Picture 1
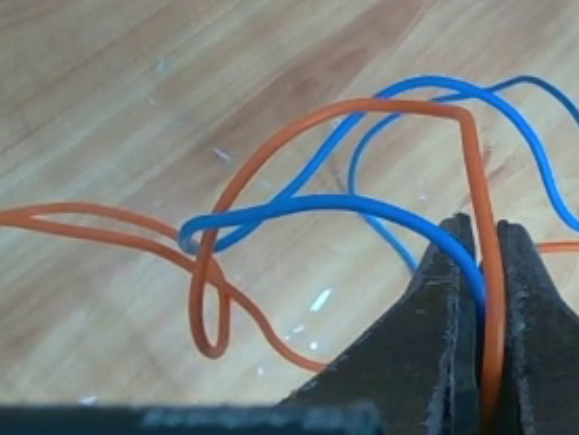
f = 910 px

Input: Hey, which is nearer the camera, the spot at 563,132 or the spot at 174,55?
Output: I'd say the spot at 174,55.
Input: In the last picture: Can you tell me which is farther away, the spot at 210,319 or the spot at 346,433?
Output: I'd go with the spot at 210,319.
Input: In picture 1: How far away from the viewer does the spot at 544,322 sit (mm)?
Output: I'd estimate 97 millimetres.
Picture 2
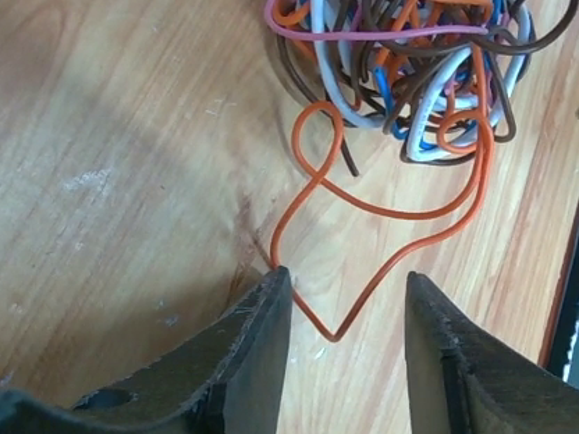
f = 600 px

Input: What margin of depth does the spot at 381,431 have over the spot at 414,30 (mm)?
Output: Roughly 72 millimetres.
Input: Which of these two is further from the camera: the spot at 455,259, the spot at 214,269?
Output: The spot at 455,259 is more distant.
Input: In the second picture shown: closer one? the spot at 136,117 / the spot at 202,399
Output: The closer one is the spot at 202,399.
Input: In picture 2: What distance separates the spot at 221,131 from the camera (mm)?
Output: 139 millimetres.
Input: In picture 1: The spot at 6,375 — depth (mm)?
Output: 241 millimetres, roughly.
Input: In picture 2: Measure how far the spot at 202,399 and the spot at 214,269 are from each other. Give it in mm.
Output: It's about 66 millimetres.
